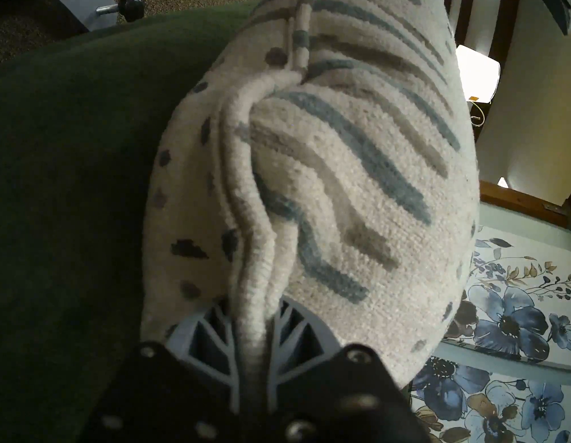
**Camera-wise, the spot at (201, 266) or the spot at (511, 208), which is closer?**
the spot at (201, 266)

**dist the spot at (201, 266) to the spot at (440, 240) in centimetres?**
10.2 centimeters

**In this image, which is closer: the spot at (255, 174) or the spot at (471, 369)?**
the spot at (255, 174)

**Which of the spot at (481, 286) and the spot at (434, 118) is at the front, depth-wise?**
the spot at (434, 118)

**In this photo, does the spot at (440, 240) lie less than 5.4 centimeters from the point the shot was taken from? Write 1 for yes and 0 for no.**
0

